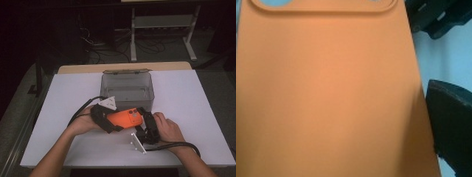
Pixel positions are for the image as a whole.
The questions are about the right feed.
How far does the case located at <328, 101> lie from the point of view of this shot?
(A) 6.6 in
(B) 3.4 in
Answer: (B) 3.4 in
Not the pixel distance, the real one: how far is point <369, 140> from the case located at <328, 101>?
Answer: 0.7 in
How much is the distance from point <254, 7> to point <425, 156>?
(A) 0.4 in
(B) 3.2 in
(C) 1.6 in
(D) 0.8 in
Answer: (B) 3.2 in
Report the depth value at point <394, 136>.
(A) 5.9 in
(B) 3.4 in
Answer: (B) 3.4 in
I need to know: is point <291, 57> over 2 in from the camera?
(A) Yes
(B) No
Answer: (A) Yes
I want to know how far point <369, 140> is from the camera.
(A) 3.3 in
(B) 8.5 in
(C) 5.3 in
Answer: (A) 3.3 in
